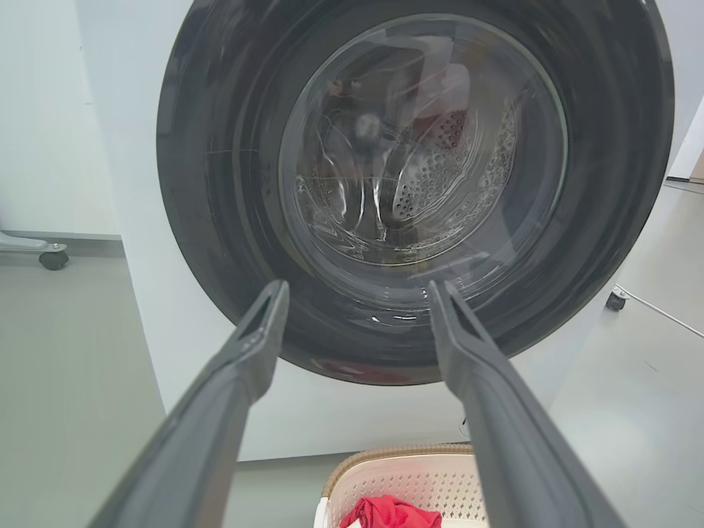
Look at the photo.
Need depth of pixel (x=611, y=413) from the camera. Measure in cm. 75.3 centimetres
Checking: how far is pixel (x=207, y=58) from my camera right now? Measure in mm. 269 millimetres
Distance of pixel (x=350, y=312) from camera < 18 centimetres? No
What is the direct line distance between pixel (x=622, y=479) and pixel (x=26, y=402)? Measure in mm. 1086 millimetres
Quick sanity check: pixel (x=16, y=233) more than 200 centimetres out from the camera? No
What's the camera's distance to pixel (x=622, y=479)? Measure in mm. 618 millimetres
